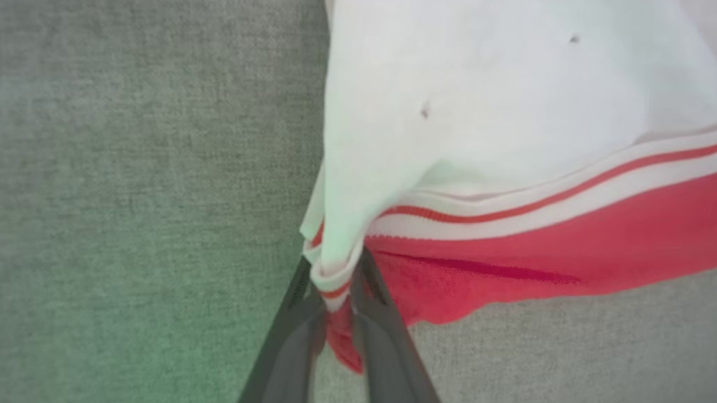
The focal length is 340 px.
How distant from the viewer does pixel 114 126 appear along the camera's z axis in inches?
3.16

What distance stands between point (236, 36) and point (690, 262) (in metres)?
0.174

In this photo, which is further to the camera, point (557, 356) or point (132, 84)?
point (557, 356)

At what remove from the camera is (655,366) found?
15.2 centimetres

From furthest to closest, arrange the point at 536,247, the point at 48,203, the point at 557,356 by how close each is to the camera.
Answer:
the point at 557,356 → the point at 536,247 → the point at 48,203

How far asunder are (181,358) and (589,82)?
148mm

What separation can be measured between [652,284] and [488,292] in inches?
3.38

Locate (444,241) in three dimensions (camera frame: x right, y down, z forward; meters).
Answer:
(0.025, 0.012, 0.101)

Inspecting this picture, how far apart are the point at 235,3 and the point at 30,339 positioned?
10.2 cm

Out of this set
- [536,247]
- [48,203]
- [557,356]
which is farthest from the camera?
[557,356]

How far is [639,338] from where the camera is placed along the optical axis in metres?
0.144

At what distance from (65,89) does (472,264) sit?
4.63 inches

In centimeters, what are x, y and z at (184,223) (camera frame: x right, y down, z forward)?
(-4.6, 0.6, 8.7)

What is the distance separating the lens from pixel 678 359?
0.515 ft

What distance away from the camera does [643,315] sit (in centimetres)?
14.1

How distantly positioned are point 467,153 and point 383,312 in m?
0.053

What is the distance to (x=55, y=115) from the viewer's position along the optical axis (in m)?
0.077

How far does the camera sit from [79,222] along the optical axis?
0.264 feet

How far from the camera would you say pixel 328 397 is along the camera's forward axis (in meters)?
0.107

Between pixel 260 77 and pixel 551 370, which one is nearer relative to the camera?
pixel 260 77

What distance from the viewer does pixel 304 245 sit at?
95 millimetres

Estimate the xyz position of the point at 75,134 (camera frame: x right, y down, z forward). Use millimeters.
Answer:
(-68, -16, 78)
